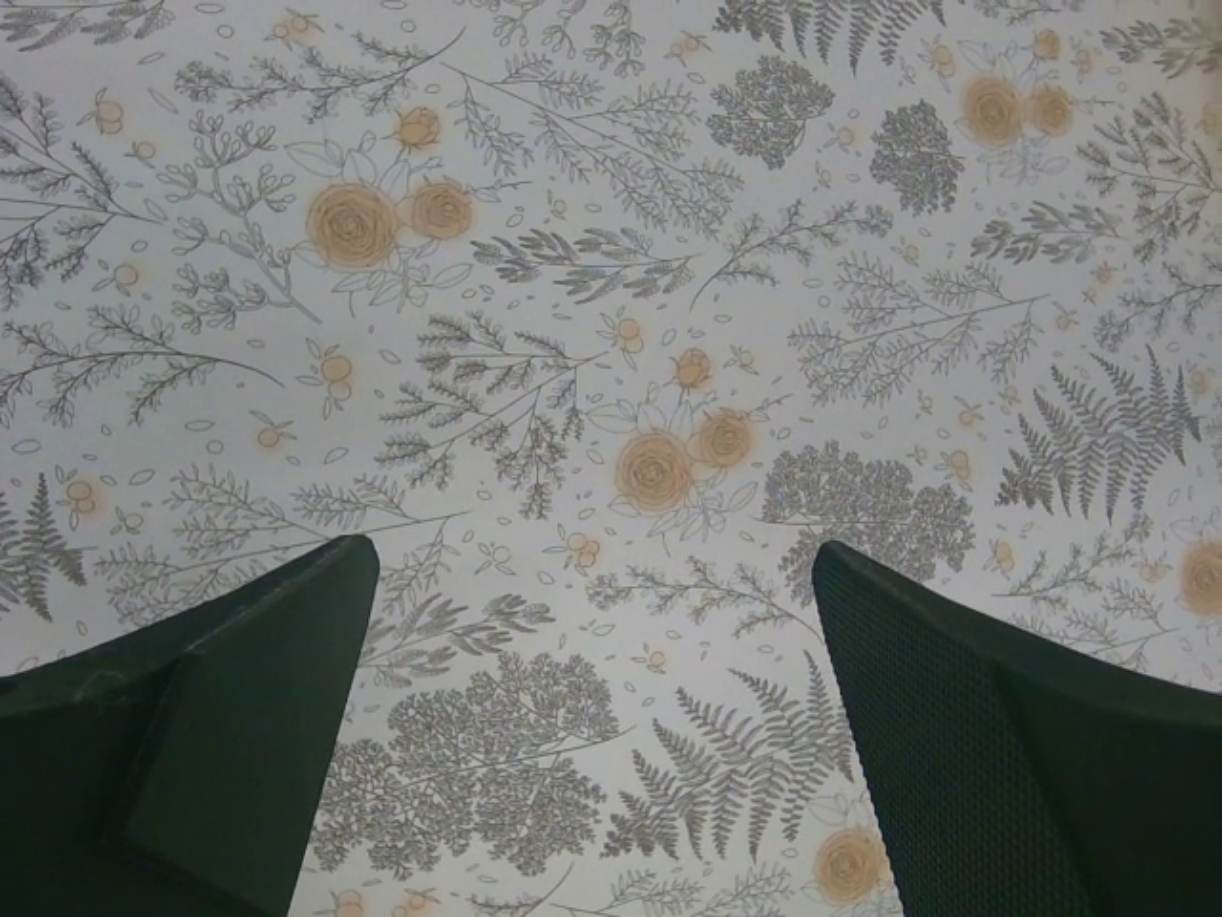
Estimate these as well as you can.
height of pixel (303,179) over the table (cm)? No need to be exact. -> 0
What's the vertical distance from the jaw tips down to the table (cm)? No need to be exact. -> 21
